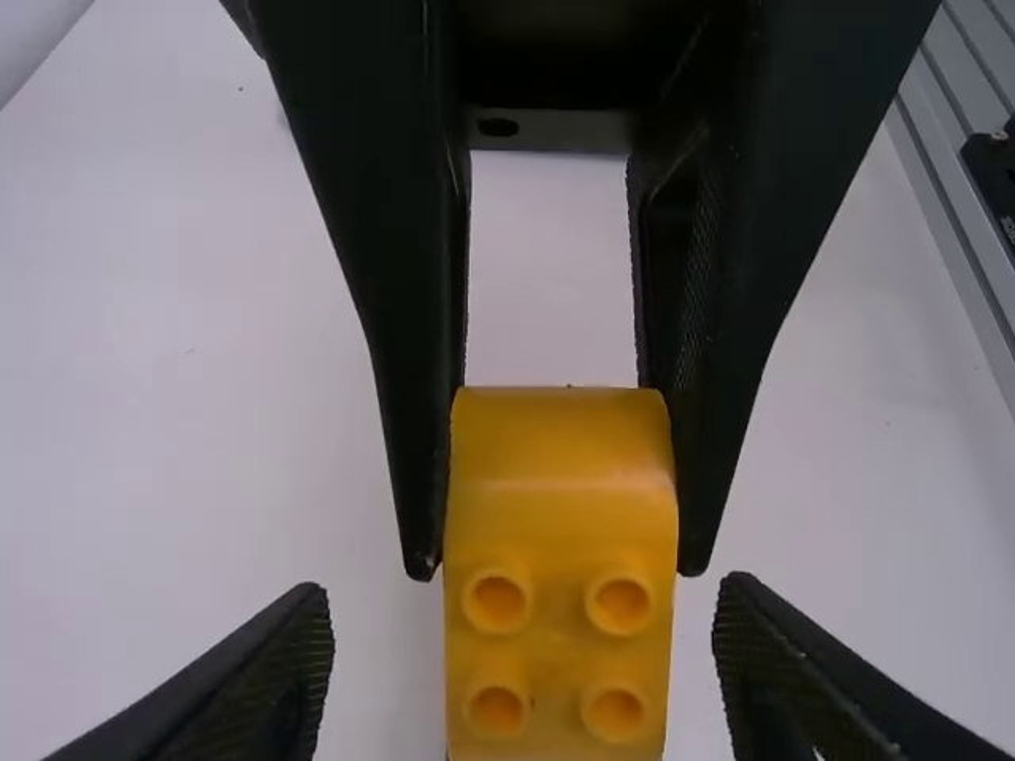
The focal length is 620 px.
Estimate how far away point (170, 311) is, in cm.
35.4
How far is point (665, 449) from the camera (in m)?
0.088
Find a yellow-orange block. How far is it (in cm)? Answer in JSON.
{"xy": [562, 495], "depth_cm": 8.4}
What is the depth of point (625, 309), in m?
0.371
